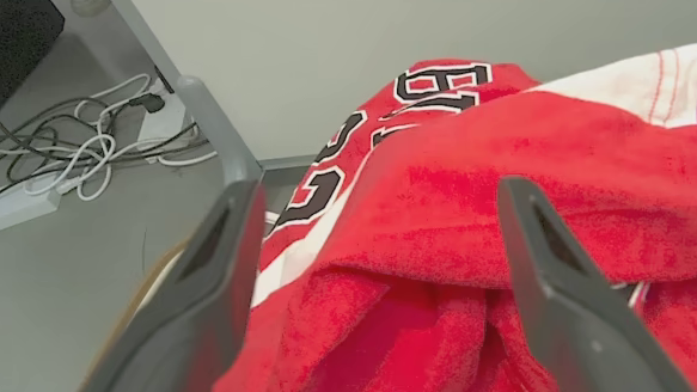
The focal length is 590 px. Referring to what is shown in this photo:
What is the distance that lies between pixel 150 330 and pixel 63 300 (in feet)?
3.28

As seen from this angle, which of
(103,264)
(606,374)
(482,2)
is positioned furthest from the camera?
(103,264)

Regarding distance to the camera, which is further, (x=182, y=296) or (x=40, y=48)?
(x=40, y=48)

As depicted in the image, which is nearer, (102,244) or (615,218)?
(615,218)

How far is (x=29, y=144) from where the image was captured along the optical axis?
4.304 ft

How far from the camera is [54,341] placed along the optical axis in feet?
3.04

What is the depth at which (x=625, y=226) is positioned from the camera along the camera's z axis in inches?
6.28

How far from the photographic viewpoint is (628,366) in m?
0.07

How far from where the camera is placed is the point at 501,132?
0.583 ft

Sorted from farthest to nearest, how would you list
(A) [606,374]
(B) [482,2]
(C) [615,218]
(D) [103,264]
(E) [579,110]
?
(D) [103,264]
(B) [482,2]
(E) [579,110]
(C) [615,218]
(A) [606,374]

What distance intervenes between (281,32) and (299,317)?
0.56m

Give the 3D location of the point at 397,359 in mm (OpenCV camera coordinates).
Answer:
(13, 43, 167)

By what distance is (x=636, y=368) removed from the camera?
2.59 inches

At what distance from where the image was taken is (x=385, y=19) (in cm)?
62.3

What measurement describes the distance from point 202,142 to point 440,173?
98.0 cm

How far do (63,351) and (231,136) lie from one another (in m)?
0.40

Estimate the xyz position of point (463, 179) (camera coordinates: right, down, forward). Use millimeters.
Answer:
(32, -5, 165)

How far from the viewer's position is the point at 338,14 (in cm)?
63.2

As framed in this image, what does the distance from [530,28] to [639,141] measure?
0.45m

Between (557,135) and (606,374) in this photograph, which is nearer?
(606,374)

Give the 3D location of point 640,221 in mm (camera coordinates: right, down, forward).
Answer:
(79, 7, 159)

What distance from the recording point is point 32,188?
1196 millimetres

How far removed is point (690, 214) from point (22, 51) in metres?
1.64
